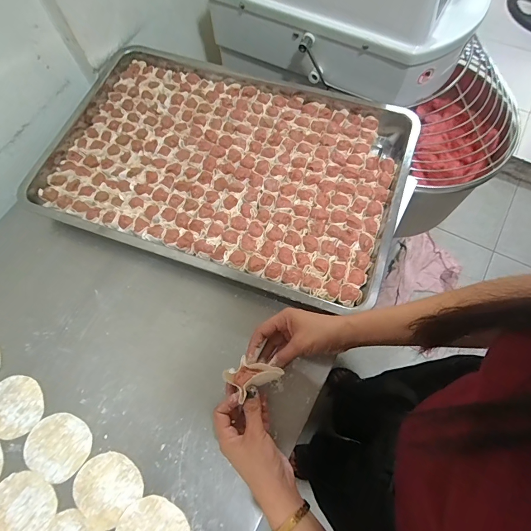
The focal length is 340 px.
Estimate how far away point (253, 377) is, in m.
0.41
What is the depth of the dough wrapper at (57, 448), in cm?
45.6
